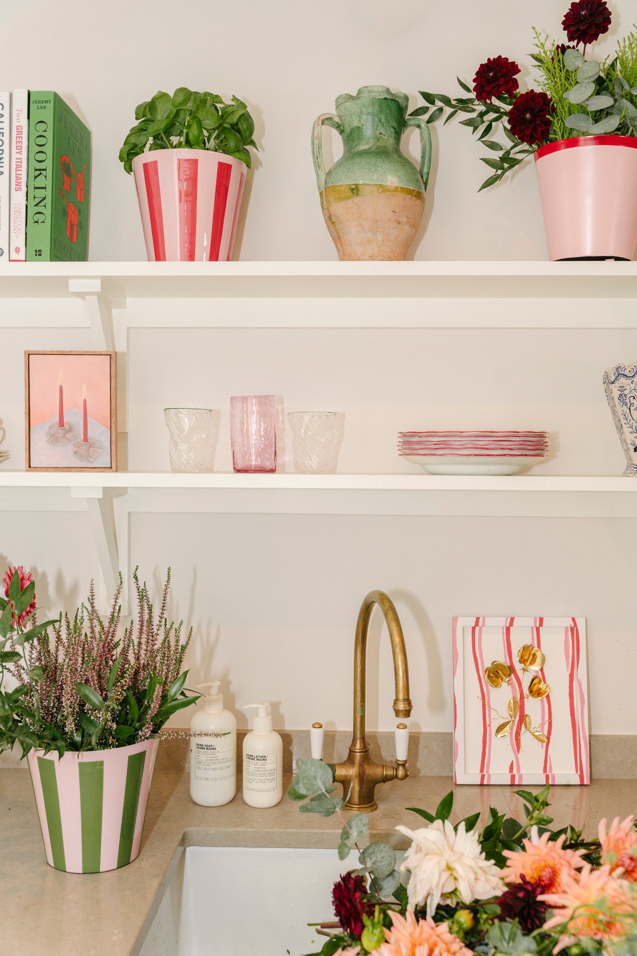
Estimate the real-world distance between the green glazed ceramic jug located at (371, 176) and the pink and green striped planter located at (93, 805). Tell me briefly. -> Best guess: 1.01 meters.
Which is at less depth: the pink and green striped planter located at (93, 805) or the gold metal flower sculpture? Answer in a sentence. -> That's the pink and green striped planter.
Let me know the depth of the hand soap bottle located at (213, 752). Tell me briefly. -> 1.77 meters from the camera.
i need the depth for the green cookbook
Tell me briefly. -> Depth: 1.75 meters.
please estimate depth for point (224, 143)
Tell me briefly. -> Maybe 1.75 meters.
